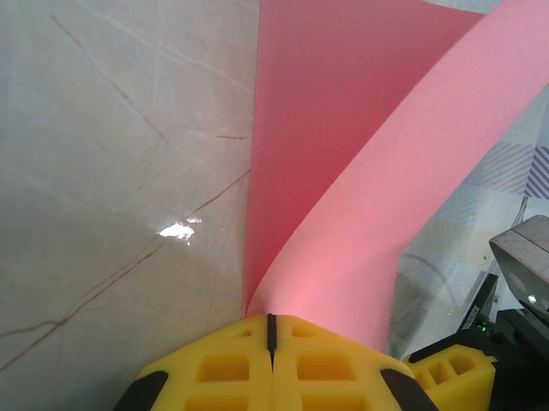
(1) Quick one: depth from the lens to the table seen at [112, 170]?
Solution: About 54 mm.
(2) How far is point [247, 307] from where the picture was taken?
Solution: I'd say 87 mm.
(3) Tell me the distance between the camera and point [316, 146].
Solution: I'd estimate 84 mm.
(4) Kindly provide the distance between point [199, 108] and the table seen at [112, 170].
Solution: That's roughly 20 mm.
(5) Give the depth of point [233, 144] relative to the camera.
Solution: 71 mm from the camera.
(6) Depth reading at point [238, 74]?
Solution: Close to 67 mm.
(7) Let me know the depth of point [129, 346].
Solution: Looks like 64 mm.
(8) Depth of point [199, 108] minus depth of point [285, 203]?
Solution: My estimate is -21 mm.
